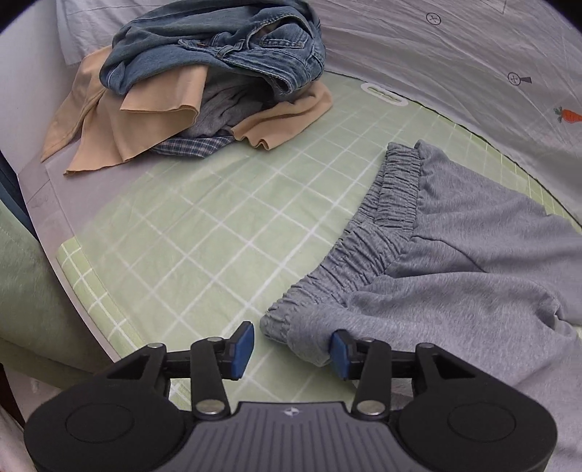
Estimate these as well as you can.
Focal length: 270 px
Q1. I need to know if the green checked mat near (203, 225) is closer than 11 centimetres to the camera. (yes/no)
A1. No

Q2. Looking at this photo, is the surface at (463, 175) or the surface at (227, 255) farther from where the picture was taken?
A2. The surface at (463, 175)

Q3. From the camera's point of view, is the surface at (171, 237) more than 40 centimetres away? (yes/no)
A3. No

Q4. Tell me how far into the scene the surface at (258, 274) sits, measured from the camera.
A4. 24.0 centimetres

